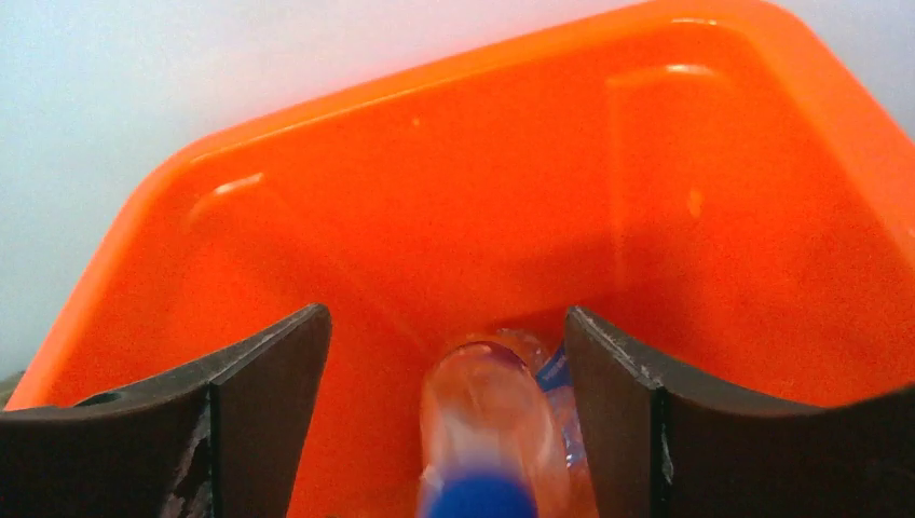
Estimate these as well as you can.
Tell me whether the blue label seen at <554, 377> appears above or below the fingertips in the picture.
below

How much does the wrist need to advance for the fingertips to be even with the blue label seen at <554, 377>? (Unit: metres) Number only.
0.066

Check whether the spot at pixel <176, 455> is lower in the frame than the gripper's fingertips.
yes

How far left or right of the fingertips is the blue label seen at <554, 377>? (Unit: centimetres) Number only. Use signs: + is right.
6.7

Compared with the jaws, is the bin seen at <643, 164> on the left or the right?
right

